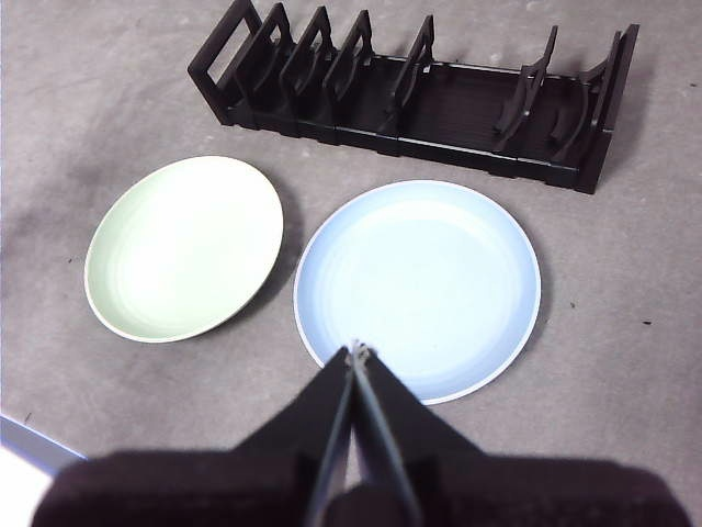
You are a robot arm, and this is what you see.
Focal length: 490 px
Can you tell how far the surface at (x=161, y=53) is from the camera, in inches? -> 25.2 in
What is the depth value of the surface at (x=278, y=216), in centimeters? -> 47.7 cm
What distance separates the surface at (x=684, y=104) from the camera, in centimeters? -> 45.0 cm
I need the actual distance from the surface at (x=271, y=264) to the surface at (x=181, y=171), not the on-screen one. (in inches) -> 6.2 in
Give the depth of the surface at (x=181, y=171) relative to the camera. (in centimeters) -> 51.6 cm
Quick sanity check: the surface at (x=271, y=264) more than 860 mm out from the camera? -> No
